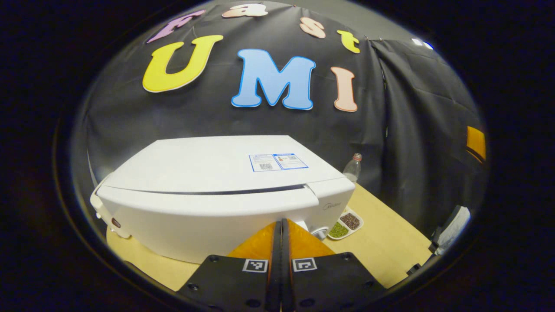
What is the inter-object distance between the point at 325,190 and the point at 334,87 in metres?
0.627

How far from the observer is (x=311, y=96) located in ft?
1.770

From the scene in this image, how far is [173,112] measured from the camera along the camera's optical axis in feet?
1.237

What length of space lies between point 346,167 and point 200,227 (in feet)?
1.566

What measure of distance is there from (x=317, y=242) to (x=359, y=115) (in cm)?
77.8

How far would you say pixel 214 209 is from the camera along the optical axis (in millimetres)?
120

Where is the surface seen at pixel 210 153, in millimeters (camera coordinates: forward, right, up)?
(234, -123, 12)

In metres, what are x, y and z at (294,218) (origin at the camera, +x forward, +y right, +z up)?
(0.148, 0.021, -0.078)

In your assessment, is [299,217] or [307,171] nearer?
[299,217]

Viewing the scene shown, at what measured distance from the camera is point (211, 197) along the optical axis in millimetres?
133

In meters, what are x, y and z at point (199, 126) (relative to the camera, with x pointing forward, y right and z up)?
(0.445, -0.289, 0.138)

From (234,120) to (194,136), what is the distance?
0.555 ft

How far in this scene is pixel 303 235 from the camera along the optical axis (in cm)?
10.5

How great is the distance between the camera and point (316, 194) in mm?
155

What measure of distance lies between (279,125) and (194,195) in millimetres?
478

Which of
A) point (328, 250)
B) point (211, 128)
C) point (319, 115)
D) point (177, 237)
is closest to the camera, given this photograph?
point (328, 250)

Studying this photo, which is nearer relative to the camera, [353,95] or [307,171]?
[307,171]

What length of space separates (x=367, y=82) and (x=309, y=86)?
1.473 ft

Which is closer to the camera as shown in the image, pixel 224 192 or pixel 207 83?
pixel 224 192

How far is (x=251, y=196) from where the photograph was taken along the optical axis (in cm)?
14.4

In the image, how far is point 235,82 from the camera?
0.427m

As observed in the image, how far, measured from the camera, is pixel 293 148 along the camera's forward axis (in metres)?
0.289

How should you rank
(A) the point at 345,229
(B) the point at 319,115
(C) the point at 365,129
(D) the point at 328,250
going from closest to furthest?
(D) the point at 328,250
(A) the point at 345,229
(B) the point at 319,115
(C) the point at 365,129
